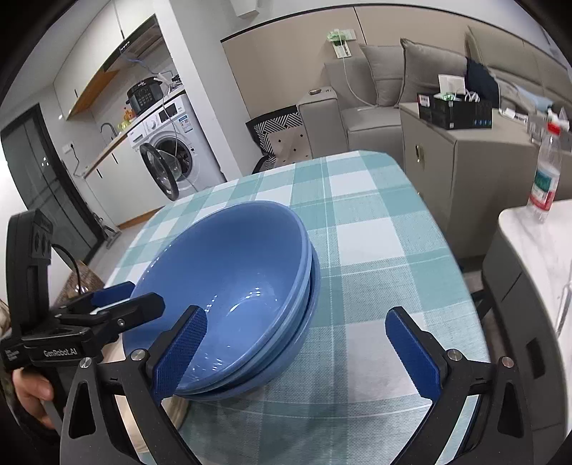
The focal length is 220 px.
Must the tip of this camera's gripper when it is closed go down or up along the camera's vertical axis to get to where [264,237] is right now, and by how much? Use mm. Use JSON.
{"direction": "up", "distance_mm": 46}

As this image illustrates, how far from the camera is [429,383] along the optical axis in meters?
0.059

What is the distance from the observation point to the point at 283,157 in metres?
1.790

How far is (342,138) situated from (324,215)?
780 mm

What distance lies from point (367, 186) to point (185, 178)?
1.437m

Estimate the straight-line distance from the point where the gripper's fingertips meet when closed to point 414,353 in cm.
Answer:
7.3

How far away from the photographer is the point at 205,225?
214mm

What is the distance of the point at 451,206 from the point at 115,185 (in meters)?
2.531

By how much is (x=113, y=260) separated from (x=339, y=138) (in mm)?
2185

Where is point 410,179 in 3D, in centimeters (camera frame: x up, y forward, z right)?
(26.4, 73.5, 44.1)

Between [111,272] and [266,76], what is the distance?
6.908ft

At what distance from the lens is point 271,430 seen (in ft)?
0.456

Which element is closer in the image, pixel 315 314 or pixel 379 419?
pixel 379 419

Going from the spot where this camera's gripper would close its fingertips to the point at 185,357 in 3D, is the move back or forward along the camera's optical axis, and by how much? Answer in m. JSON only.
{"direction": "back", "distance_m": 0.047}

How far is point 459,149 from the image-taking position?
32.6cm

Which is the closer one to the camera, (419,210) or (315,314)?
(315,314)

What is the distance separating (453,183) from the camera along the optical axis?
38.9cm

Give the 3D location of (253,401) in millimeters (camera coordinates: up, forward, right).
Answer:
(-142, 163, -40)

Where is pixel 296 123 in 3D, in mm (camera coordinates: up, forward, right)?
(996, 1559, 0)

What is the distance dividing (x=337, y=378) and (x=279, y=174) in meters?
0.431

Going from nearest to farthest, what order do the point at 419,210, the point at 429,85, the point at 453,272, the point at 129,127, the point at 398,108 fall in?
the point at 453,272 < the point at 419,210 < the point at 429,85 < the point at 398,108 < the point at 129,127

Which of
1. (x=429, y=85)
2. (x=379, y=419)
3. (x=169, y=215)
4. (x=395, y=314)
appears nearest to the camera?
(x=395, y=314)

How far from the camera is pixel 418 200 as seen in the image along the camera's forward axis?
0.289 metres

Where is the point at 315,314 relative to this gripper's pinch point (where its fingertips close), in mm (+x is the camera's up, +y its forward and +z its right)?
(-31, 85, 18)

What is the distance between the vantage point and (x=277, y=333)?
0.327ft

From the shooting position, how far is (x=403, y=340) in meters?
0.086
